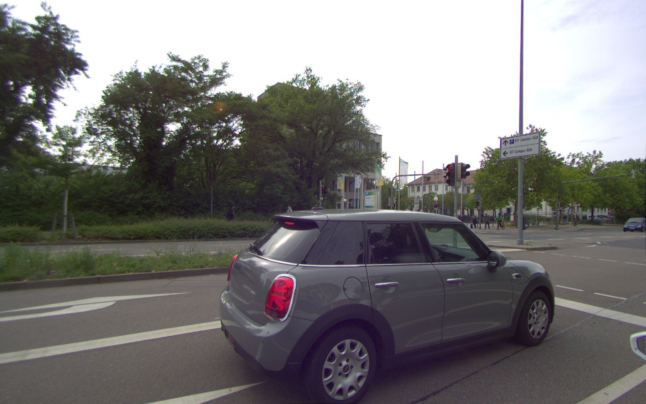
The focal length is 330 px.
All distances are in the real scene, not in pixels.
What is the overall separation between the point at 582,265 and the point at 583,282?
103 inches

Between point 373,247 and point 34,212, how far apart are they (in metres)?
22.6

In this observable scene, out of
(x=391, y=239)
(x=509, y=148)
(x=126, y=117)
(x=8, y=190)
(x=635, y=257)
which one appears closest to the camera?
(x=391, y=239)

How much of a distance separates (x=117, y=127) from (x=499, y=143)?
23434 millimetres

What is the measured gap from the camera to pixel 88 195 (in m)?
20.6

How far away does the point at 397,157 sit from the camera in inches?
2017

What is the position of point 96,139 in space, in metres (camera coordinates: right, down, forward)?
(-14.82, -4.01, 21.44)

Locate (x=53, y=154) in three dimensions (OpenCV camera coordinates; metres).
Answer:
(-11.56, -2.03, 14.07)

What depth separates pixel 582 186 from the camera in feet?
169

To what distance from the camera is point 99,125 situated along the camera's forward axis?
22.9 meters

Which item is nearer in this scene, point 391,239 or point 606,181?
point 391,239

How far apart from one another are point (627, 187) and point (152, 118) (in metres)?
72.5

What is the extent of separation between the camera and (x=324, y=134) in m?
34.5

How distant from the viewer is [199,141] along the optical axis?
85.6 feet

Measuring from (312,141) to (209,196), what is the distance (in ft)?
45.2

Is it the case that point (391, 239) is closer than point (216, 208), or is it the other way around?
point (391, 239)

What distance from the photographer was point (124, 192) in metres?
21.5

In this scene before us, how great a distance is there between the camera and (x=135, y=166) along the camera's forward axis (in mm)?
21676

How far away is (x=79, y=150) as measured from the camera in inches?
580

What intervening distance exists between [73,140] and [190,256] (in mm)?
11619

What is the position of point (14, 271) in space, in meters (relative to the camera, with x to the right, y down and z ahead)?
(-5.39, 1.12, 5.74)

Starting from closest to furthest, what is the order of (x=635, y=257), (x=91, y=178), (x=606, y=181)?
1. (x=635, y=257)
2. (x=91, y=178)
3. (x=606, y=181)

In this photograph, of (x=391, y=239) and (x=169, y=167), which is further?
(x=169, y=167)
